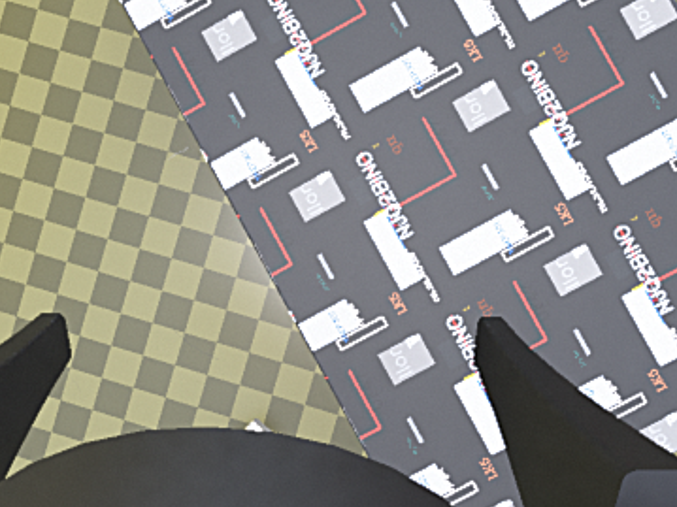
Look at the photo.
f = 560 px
How far does point (445, 278) lie from the point of view of this shot?
A: 75.2 cm
B: 27.4 cm
C: 16.5 cm
D: 45.4 cm
C
What depth does the camera see the box seen at (468, 127) at?
A: 27.1 cm
B: 16.5 cm
B
Depth to point (444, 228), please.
A: 29.7 cm
B: 16.5 cm
B
Does point (638, 411) appear closer to the camera than point (68, 112) in this picture?
A: Yes
B: No
A
More than 50 cm between the camera and point (76, 48)?
A: No
B: Yes
A
distance from point (329, 166) to the box seen at (468, 127)?
A: 4.3 cm
B: 8.2 cm
A
In terms of distance from the camera, does point (80, 377) exceed point (329, 166)?
A: Yes
B: No
A
